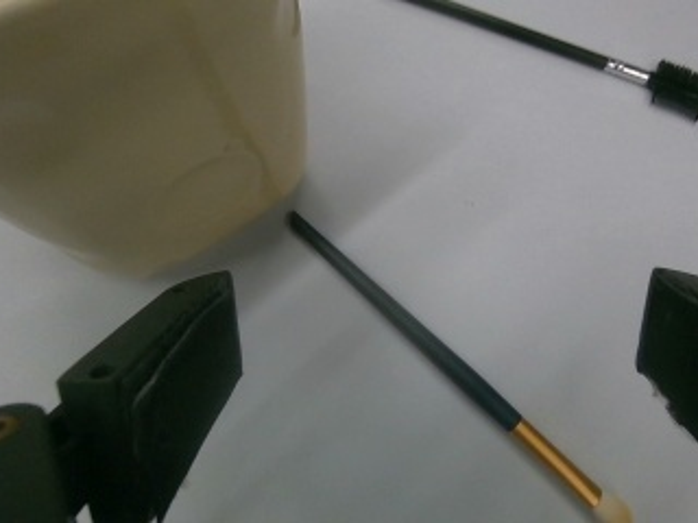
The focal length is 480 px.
what depth is the surface at <297, 79> at
Roughly is fine. Tell me briefly. Maybe 12 centimetres.
what depth is the surface at <463, 219> at
Roughly is fine. Tell me briefly. Maybe 18 centimetres.
what depth is the surface at <417, 131> at
Roughly is fine. Tell me briefly. Maybe 19 centimetres.
